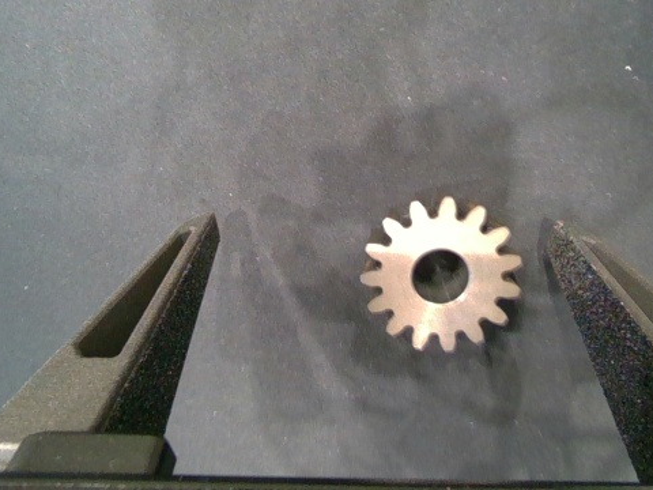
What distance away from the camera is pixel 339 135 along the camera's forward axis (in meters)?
0.136

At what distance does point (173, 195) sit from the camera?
0.484 feet

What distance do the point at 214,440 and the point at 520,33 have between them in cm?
17.0

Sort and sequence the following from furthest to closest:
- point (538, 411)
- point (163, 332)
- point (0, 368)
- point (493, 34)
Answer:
point (0, 368) → point (538, 411) → point (493, 34) → point (163, 332)

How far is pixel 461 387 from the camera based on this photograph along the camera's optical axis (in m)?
0.146

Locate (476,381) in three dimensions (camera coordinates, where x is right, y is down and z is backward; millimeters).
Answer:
(50, 46, -145)

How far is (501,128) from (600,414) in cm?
10.0

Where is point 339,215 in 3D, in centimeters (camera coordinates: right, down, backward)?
(0.4, -0.9, -14.1)

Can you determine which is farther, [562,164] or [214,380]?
[214,380]

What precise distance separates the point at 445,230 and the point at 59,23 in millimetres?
137

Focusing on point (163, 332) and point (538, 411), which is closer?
point (163, 332)

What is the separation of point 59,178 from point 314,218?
0.290 feet

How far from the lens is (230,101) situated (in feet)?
0.455

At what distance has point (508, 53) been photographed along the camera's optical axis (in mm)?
124

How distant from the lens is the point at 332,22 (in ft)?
0.426

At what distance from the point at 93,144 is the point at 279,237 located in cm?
6.9

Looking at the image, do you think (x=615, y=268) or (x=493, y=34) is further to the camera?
(x=493, y=34)

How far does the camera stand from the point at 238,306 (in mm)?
153

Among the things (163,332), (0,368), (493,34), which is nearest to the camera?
(163,332)

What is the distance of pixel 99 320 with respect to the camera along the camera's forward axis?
0.086 metres

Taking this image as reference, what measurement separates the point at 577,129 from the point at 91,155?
15.3 centimetres

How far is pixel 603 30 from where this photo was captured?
0.120 m

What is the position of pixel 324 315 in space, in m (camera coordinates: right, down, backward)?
(0.000, 0.023, -0.148)
